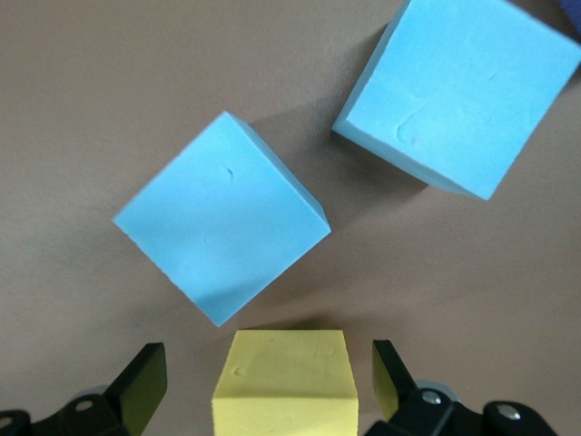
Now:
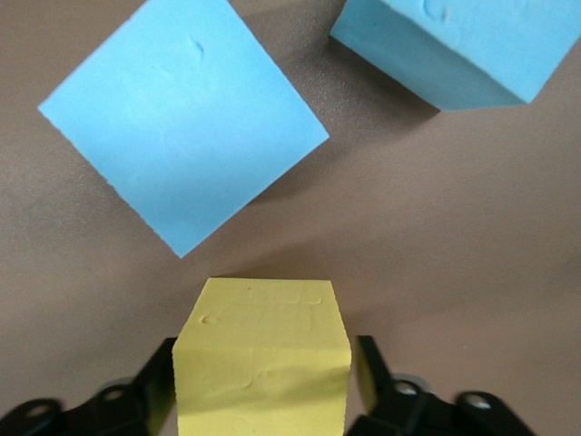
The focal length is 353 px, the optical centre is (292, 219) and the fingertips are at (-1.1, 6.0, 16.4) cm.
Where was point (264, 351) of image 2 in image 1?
[286, 399]
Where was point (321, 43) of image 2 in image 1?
[325, 135]
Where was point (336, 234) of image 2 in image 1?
[344, 290]
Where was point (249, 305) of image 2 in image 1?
[272, 357]
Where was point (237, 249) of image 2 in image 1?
[261, 305]
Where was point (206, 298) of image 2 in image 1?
[236, 350]
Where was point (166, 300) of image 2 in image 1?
[201, 350]
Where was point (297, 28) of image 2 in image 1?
[304, 125]
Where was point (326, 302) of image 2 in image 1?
[338, 352]
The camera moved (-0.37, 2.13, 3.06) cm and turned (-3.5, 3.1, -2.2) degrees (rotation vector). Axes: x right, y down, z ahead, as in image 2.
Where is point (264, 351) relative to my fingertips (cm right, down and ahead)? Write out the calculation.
Same point in image 1: (286, 399)
Lens distortion: small, but there's too little parallax to triangulate reliably
Depth: about 11.8 cm
Right of the camera = (x - centre x) * depth / focal length = (264 - 292) * 11.8 / 353 = -0.9 cm
Down from the camera = (y - centre y) * depth / focal length = (351 - 219) * 11.8 / 353 = 4.4 cm
From the fingertips = (right, down, depth) - fingertips = (-0.9, 4.4, 11.8) - (-1.1, 6.0, 16.4) = (0.2, -1.6, -4.6) cm
If I closed now, would that point be between the fingertips? no
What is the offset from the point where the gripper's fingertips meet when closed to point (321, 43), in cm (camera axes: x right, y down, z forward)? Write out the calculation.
Same point in image 1: (325, 135)
Lens distortion: small
With the camera's turn undone = (325, 135) rotated by (3.5, -3.1, 2.2) degrees = (310, 113)
Disparity in y = 113 - 43 = 70 px
Pixels from centre = 113 - 219 = -106 px
Depth = (focal length * move down - pixels from centre * move ahead) / disparity = (353 * 2.13 - (-106) * 3.06) / 70 = (751.89 - (-324.36)) / 70 = 1076.25 / 70 = 15.4 cm
Right of the camera = (x - centre x) * depth / focal length = (321 - 292) * 15.4 / 353 = 1.3 cm
Down from the camera = (y - centre y) * depth / focal length = (43 - 219) * 15.4 / 353 = -7.7 cm
From the fingertips = (right, down, depth) - fingertips = (1.3, -7.7, 15.4) - (-1.1, 6.0, 16.4) = (2.4, -13.7, -1.0) cm
If I closed now, would that point be between the fingertips? no
